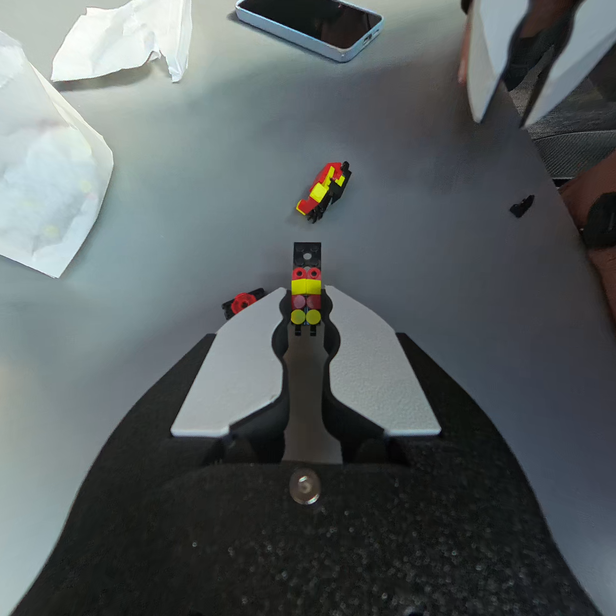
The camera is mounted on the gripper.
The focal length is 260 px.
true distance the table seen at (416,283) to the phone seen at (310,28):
29.0 cm
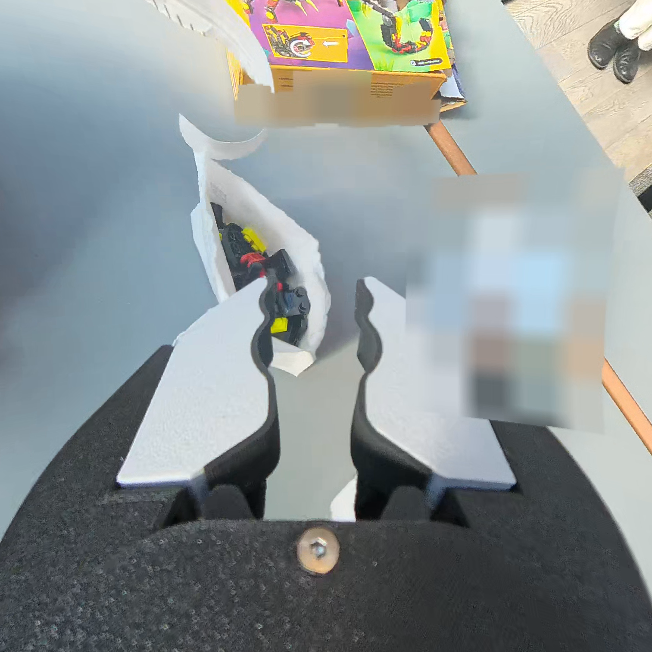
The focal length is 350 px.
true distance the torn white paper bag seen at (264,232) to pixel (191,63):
17.7 cm
